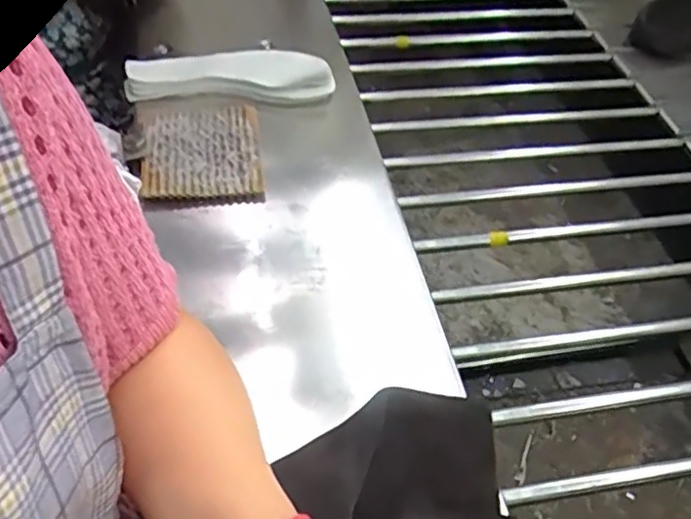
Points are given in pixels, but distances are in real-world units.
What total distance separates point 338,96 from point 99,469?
0.535 m

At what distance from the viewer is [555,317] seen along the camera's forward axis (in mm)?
827

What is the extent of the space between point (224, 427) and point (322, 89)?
44.5 centimetres

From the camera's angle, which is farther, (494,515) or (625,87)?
(625,87)

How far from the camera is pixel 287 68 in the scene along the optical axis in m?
0.701

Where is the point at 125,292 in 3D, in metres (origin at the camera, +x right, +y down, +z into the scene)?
(-0.109, 0.016, 0.317)

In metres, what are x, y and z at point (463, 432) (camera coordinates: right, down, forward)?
(0.079, 0.117, 0.434)

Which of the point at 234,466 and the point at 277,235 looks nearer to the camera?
the point at 234,466

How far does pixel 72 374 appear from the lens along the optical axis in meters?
0.257

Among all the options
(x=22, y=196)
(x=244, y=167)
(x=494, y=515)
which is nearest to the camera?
(x=22, y=196)

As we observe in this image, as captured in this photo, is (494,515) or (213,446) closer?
(213,446)

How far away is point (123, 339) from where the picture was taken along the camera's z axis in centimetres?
33.2

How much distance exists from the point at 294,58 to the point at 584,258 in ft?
1.568

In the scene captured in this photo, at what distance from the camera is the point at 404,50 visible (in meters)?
0.883

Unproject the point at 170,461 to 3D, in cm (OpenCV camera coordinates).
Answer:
(-8.7, 10.0, 31.8)

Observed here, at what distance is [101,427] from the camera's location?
0.280m

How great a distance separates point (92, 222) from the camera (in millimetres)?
276

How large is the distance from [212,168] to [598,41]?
0.598m

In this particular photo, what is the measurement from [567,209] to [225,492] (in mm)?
753

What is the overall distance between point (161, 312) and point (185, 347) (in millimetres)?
29

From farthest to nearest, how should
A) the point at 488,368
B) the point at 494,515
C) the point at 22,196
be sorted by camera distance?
the point at 488,368
the point at 494,515
the point at 22,196

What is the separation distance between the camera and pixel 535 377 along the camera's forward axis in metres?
0.798

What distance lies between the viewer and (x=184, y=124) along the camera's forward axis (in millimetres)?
640
